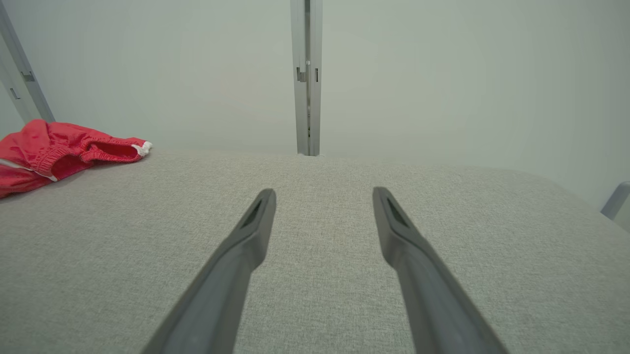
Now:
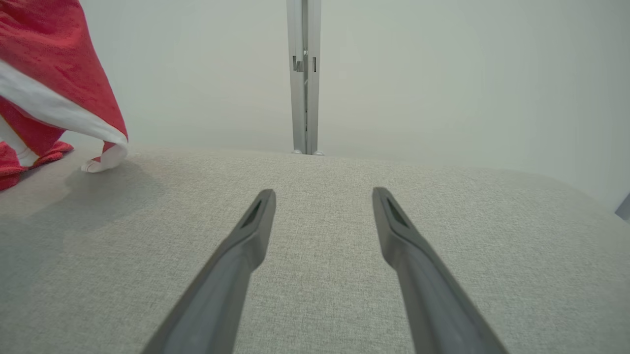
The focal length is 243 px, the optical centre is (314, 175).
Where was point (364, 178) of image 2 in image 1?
[363, 174]
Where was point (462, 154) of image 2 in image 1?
[455, 155]
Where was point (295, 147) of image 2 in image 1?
[298, 150]
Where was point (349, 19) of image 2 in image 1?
[348, 32]
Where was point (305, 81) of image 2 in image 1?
[308, 90]
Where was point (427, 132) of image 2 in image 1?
[422, 136]
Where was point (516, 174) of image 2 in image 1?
[500, 171]
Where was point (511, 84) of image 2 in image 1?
[498, 90]
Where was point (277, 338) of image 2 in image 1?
[293, 294]
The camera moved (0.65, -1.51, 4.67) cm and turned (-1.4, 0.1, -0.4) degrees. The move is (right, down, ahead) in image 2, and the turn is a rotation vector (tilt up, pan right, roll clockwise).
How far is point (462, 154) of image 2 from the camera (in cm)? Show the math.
Match in image 1: (455, 155)
Lens distortion: small
Without the rotation = (455, 155) rotated by (1.4, -0.1, 0.4) degrees = (455, 150)
Disparity in x = 455 - 462 = -7 px, too small to triangulate
Estimated depth ~ 67.8 cm
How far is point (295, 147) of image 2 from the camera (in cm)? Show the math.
Match in image 1: (298, 150)
Lens distortion: small
Without the rotation = (298, 150) rotated by (1.4, -0.1, 0.4) degrees = (298, 144)
Disparity in x = 298 - 295 = 3 px, too small to triangulate
Estimated depth ~ 75.1 cm
